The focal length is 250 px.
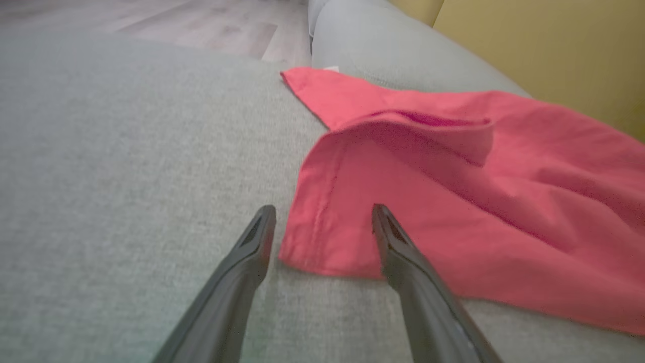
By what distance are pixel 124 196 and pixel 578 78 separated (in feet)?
2.98

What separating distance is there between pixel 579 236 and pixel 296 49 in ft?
5.72

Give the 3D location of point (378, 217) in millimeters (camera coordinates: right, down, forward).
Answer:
(22, 10, 100)

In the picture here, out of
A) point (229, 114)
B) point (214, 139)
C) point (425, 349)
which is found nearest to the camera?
point (425, 349)

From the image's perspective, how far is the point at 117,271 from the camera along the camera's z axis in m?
0.09

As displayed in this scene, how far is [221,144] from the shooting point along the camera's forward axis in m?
0.15

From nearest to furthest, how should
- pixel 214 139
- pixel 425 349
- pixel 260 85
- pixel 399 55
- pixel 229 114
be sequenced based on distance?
pixel 425 349 < pixel 214 139 < pixel 229 114 < pixel 260 85 < pixel 399 55

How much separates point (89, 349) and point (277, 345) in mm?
58

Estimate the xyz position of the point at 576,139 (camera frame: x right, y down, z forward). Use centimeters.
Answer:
(24.2, -5.1, 22.4)

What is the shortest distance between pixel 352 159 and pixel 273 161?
1.83 inches

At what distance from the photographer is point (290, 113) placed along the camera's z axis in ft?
0.62

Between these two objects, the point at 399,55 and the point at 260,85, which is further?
the point at 399,55

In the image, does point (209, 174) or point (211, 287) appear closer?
point (211, 287)

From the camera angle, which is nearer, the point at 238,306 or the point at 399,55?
the point at 238,306

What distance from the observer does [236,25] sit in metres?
1.65

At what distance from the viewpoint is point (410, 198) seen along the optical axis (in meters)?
0.13

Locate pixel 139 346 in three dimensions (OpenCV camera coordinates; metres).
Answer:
(-0.058, 0.049, 0.076)

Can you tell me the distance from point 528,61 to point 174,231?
1.01 meters

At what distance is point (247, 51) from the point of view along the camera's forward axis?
4.390 ft

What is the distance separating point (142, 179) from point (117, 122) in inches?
2.19

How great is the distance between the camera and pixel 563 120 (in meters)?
0.23

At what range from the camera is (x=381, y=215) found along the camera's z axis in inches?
3.91

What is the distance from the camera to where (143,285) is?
8.7cm
